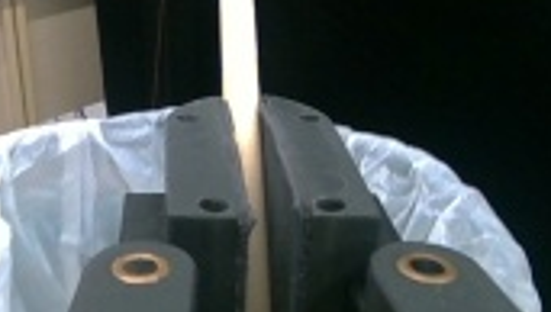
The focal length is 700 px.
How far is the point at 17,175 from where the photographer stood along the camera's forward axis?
0.312 meters

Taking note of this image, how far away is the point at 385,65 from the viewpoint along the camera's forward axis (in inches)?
50.50

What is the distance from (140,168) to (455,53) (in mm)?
912

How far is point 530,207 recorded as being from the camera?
1.176 metres

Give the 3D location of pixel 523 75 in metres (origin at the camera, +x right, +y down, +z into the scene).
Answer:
(0.367, -0.123, 1.111)

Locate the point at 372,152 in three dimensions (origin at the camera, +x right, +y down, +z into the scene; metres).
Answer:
(0.043, -0.002, 0.333)

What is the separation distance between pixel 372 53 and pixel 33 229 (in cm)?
103.2

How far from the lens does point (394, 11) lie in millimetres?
1229

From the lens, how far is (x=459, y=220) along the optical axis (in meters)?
0.283

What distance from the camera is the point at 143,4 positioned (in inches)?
56.58

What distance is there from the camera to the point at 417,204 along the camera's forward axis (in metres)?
0.304

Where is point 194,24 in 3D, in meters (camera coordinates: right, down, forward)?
(-0.168, -0.274, 1.425)

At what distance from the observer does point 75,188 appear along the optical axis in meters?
0.341

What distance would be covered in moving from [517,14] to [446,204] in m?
0.871

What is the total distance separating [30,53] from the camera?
1.556 meters
